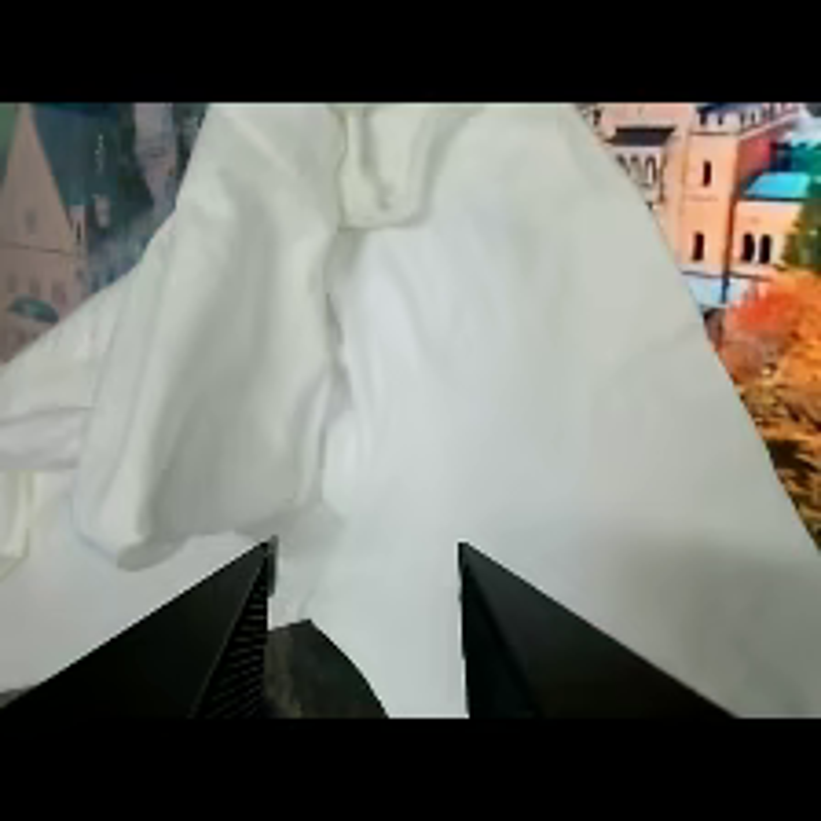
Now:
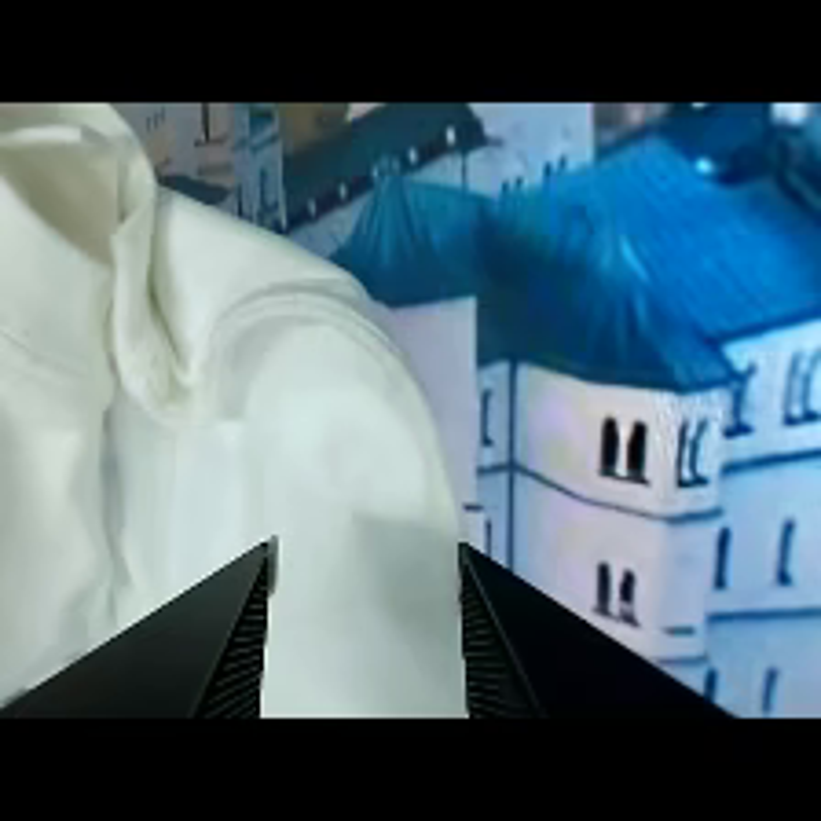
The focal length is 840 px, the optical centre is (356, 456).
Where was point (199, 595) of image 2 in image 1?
on the gripper
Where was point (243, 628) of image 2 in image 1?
on the gripper
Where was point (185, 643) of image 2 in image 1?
on the gripper
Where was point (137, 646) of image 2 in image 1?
on the gripper
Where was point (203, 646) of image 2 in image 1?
on the gripper
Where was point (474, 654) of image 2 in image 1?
on the gripper
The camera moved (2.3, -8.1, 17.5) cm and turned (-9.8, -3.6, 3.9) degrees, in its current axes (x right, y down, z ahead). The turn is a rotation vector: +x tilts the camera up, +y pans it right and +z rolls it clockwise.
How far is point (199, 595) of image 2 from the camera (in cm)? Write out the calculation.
Same point in image 1: it moves with the camera, so can't triangulate
Depth by eye ≈ 13.6 cm
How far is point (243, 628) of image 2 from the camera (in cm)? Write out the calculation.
Same point in image 1: it moves with the camera, so can't triangulate
Depth by eye ≈ 13.7 cm
